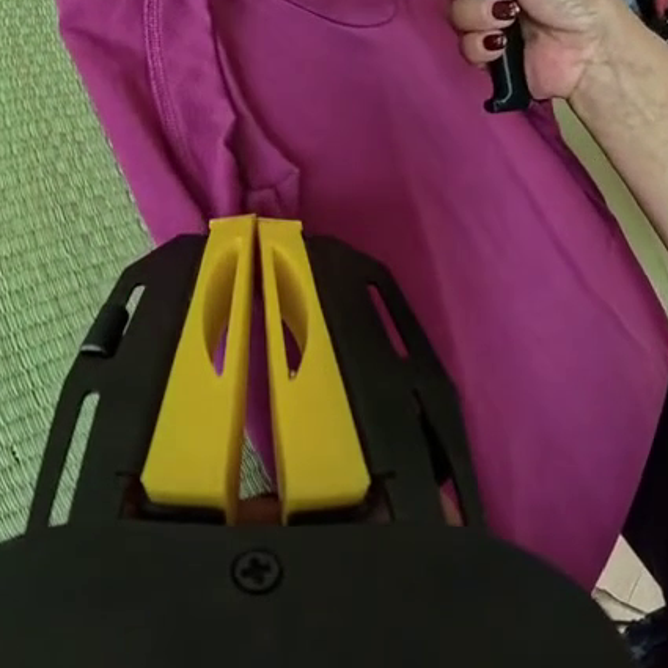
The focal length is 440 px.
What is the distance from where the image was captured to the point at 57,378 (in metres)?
0.17

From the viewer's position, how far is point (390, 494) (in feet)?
0.23

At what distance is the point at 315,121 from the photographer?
294 mm

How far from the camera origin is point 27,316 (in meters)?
0.16

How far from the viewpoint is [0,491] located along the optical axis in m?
0.14

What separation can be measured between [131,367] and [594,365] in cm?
46.7

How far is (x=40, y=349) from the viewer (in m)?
0.17

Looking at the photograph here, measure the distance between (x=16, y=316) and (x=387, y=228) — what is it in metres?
0.24

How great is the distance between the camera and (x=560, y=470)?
0.36 meters

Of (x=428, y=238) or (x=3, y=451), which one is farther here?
(x=428, y=238)

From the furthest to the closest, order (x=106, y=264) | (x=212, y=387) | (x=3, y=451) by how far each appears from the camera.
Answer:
(x=106, y=264), (x=3, y=451), (x=212, y=387)

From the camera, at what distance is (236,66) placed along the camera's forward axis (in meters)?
0.26

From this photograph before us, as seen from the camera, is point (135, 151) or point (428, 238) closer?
point (135, 151)

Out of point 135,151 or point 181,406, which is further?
point 135,151

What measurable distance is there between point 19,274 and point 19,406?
6.0 cm

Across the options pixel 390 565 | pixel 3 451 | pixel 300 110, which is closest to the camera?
pixel 390 565

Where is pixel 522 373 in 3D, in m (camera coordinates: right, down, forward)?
(0.158, 0.037, 0.359)

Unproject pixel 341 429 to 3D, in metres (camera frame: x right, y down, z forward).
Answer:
(0.002, 0.017, 0.077)

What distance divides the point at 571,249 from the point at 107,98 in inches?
18.60

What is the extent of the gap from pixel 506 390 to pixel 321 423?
30.3cm

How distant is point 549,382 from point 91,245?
0.37m

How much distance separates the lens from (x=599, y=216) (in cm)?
51.7

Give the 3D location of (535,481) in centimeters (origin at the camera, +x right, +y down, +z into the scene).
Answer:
(16.5, 12.4, 34.1)
